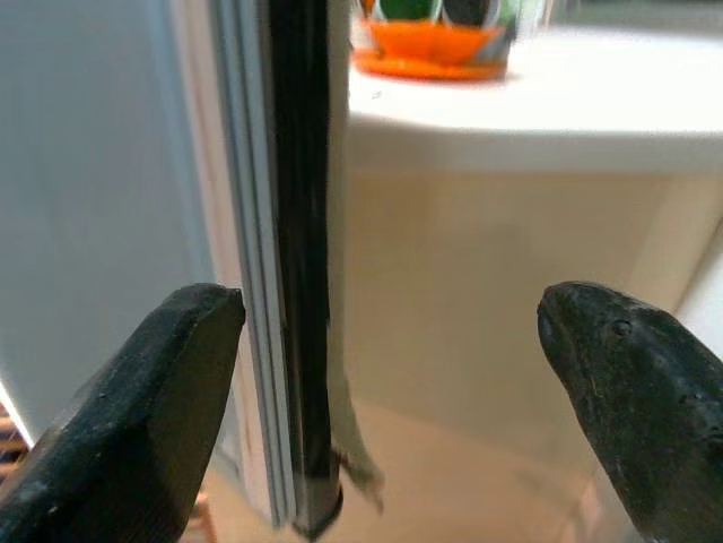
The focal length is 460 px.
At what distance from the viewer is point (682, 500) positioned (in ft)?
0.205

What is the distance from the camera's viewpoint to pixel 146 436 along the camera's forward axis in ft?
0.197

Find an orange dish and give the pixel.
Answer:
(435, 51)

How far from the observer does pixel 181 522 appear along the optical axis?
72 millimetres

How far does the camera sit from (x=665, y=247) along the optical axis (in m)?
0.458

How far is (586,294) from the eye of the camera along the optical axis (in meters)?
0.086

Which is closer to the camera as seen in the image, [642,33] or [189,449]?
[189,449]

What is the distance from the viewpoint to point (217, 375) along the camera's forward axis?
8.6 cm

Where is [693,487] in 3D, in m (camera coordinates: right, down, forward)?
(0.043, 0.029, 0.060)

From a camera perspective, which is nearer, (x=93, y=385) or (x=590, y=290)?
(x=93, y=385)

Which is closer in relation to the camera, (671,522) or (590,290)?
(671,522)

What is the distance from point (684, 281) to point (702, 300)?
35 millimetres

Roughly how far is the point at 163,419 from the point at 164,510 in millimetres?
15

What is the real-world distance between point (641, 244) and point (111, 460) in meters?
0.507

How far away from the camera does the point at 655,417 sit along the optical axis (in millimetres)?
66

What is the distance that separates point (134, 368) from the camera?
0.064m

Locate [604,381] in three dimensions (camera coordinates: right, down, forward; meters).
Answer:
(0.042, 0.020, 0.079)
